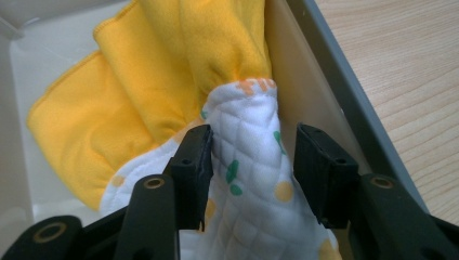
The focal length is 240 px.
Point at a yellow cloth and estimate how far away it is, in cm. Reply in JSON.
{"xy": [182, 47], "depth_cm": 9.7}
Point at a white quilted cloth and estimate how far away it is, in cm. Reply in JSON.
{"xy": [262, 225], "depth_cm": 8.3}
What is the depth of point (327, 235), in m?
0.077
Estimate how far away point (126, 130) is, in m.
0.131
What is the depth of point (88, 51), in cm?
18.7
